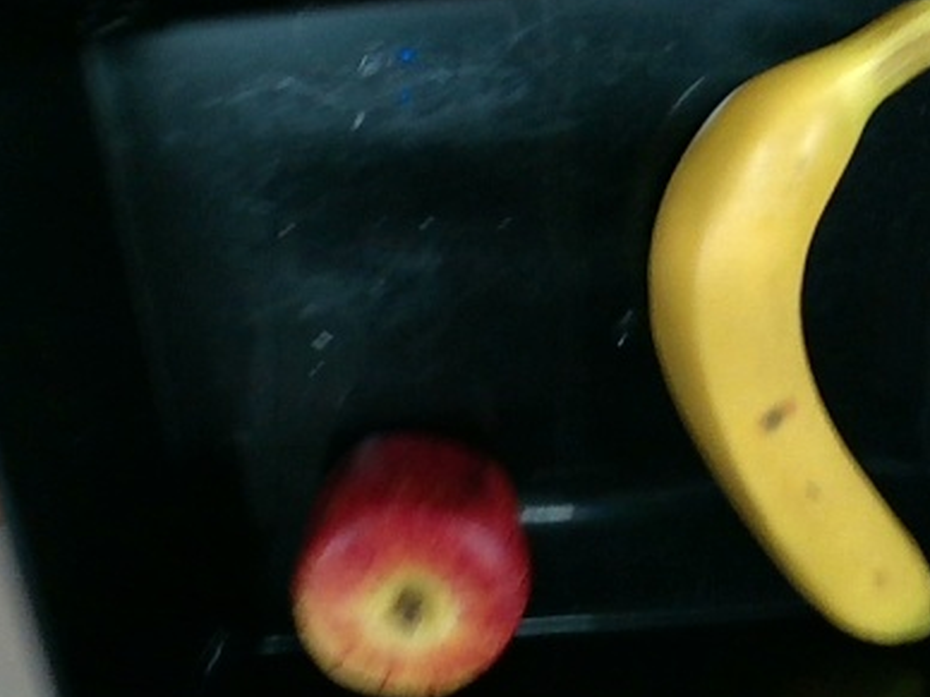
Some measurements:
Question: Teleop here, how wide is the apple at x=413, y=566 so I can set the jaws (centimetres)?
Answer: 6.5 cm

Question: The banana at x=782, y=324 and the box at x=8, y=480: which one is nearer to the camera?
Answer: The box

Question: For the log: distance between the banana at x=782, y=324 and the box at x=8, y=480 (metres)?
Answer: 0.200 m

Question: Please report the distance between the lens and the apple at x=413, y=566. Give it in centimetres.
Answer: 25.3 cm

